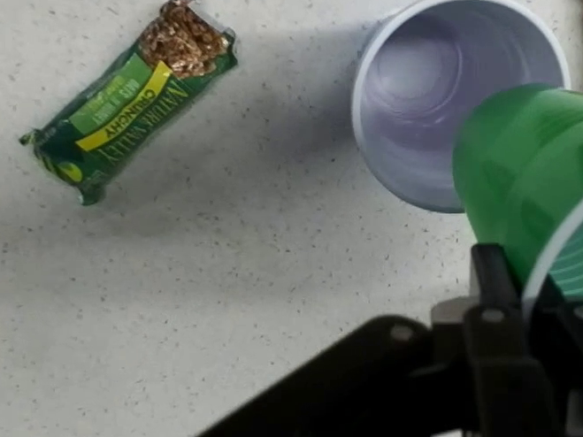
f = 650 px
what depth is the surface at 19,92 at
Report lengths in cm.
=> I'd say 38.1 centimeters.
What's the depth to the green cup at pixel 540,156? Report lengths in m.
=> Close to 0.158 meters.
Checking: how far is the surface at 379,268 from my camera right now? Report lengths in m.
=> Roughly 0.425 meters.
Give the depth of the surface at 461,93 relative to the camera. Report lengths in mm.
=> It's 359 millimeters away.
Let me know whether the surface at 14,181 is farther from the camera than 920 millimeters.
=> no
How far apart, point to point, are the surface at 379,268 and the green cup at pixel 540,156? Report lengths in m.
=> 0.271 meters or so.
